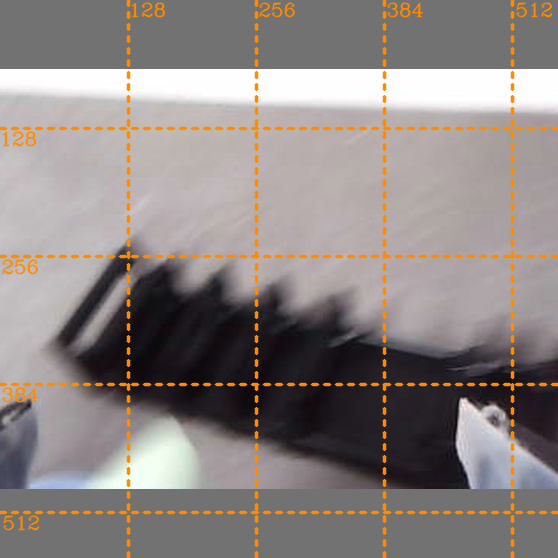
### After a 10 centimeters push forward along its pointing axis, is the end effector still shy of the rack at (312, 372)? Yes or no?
Yes

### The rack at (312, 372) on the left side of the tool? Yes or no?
No

